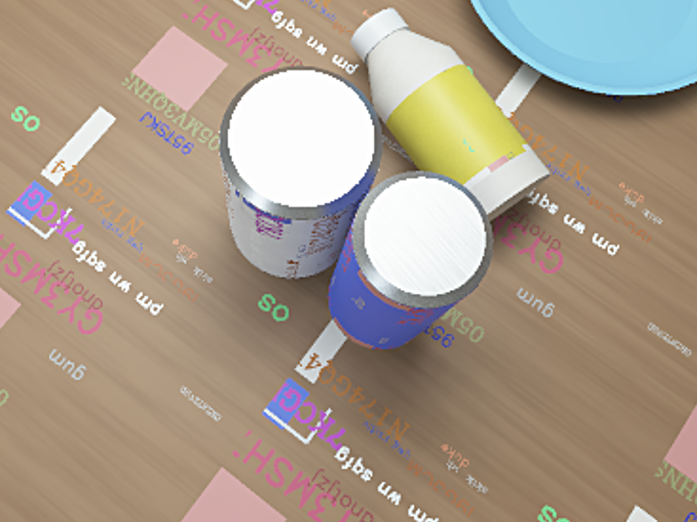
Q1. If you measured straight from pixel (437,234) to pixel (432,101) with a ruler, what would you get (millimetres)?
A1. 125

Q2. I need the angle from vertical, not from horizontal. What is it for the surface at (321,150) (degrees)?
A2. 90

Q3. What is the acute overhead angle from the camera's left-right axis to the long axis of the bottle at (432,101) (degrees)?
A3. 55

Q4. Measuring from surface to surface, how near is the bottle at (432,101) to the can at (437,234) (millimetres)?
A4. 26

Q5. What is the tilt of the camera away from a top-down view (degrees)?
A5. 14

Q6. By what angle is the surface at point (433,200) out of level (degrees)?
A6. 0

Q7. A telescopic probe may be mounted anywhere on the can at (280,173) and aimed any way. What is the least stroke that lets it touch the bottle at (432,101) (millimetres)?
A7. 33

